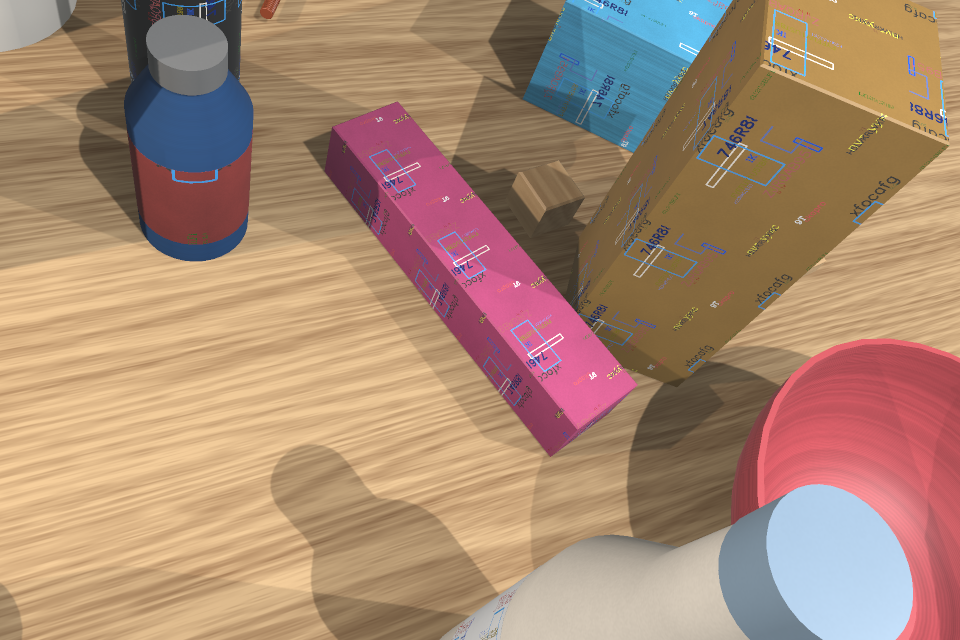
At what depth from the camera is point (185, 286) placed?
395 mm

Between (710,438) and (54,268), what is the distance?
13.23 inches

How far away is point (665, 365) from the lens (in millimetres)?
428

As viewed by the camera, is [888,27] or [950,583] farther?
[950,583]

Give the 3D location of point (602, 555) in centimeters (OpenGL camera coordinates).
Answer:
(3.2, -6.2, -21.7)

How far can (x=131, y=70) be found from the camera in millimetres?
400

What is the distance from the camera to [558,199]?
449 mm

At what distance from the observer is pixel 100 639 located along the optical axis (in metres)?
0.313

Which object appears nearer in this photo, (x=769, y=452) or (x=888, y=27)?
(x=888, y=27)

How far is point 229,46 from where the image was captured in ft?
1.274

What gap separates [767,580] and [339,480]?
9.93 inches

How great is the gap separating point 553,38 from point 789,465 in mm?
272

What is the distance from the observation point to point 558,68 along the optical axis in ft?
1.615

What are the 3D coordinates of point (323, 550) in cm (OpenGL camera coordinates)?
(-6.7, -9.9, -35.2)

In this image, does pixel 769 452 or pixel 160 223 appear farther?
pixel 769 452

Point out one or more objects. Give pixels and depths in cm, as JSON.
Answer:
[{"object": "bottle", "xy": [190, 141], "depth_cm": 33.2}]

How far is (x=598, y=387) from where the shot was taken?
385mm

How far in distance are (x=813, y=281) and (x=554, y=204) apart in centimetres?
18.4
